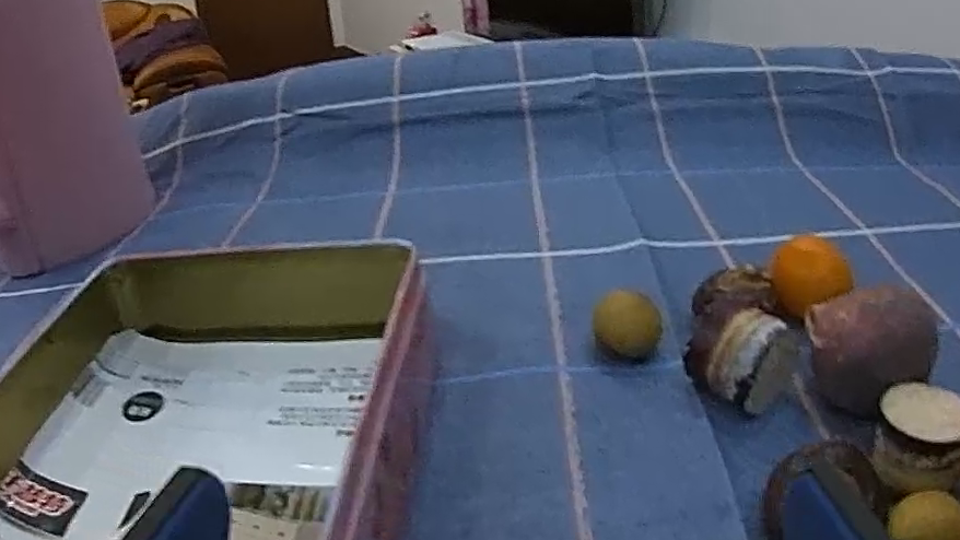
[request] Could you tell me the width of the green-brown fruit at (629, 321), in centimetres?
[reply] 2.6cm
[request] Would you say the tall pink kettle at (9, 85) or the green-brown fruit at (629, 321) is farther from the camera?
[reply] the tall pink kettle
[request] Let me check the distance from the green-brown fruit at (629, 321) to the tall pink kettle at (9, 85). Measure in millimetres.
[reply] 379mm
